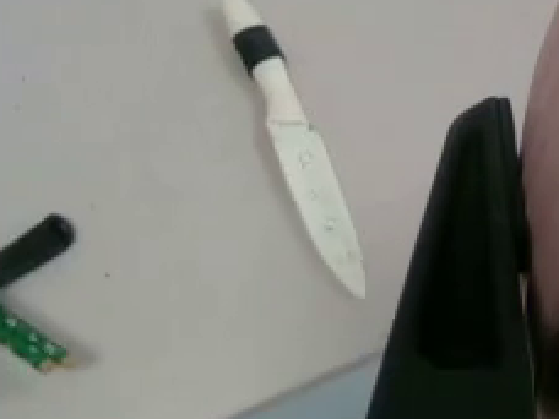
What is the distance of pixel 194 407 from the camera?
0.372 m

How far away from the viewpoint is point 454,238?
0.283 ft

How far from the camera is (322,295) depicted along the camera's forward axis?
15.68 inches

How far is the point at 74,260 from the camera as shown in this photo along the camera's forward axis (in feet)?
1.339

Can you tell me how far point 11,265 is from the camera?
1.309 feet

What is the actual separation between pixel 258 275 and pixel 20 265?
0.105 metres

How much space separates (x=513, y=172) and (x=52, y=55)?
1.306ft

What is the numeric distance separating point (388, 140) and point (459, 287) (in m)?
0.364

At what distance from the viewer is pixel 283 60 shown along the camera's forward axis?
447mm

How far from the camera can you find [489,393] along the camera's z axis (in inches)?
2.79

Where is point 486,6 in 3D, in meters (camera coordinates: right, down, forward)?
(0.130, -0.129, 0.490)

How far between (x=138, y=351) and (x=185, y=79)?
0.498 ft

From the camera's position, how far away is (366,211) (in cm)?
41.9

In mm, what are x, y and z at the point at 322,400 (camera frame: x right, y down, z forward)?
(21, 87, 374)
